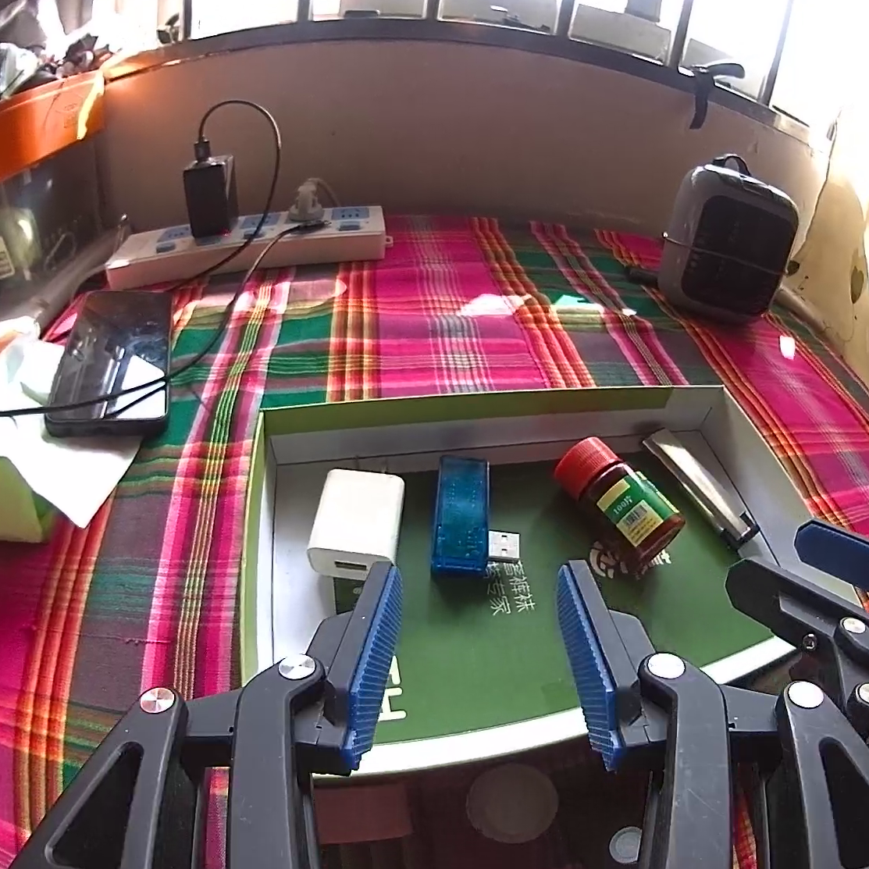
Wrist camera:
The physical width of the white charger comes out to 3.3 cm.
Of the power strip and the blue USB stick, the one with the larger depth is the power strip.
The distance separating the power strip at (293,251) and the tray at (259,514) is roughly 26.8 cm.
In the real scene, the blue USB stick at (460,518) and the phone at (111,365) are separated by 22.4 cm, point to point.
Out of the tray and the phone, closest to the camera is the tray.
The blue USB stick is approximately 2.2 cm in width.
